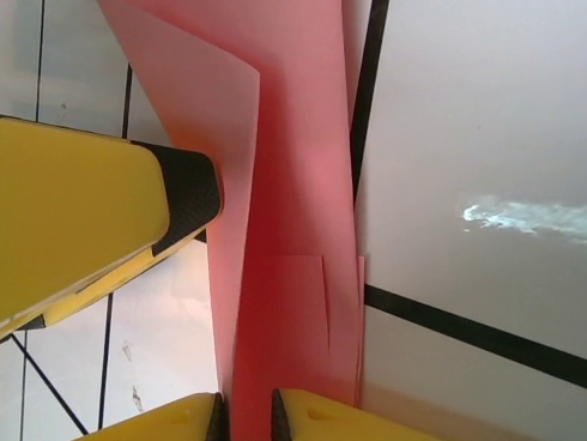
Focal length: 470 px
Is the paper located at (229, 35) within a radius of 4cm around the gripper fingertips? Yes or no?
No
